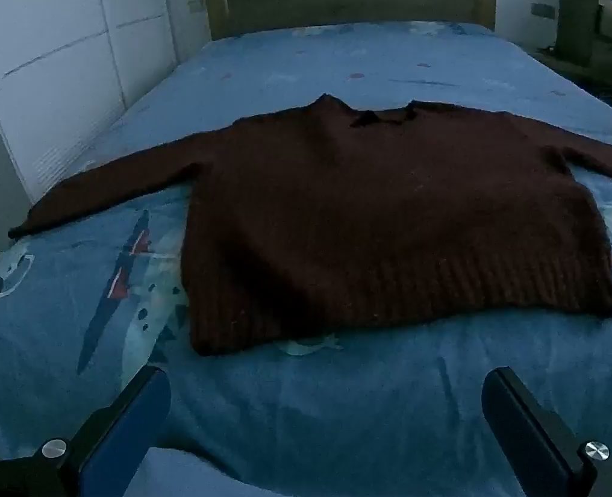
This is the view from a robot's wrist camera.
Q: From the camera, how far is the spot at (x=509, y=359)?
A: ~24.3 cm
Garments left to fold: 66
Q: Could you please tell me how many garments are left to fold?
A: 66 garments
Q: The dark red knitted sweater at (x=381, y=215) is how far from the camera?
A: ~35.2 cm
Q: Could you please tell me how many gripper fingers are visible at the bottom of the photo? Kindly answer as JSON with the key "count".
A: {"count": 2}
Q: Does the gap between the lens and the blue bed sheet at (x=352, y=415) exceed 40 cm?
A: No
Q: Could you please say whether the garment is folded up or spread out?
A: The garment is spread out flat.
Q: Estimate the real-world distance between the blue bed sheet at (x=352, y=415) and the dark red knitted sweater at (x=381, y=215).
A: ~19.4 cm
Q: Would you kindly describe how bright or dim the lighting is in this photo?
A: The lighting is quite dim.
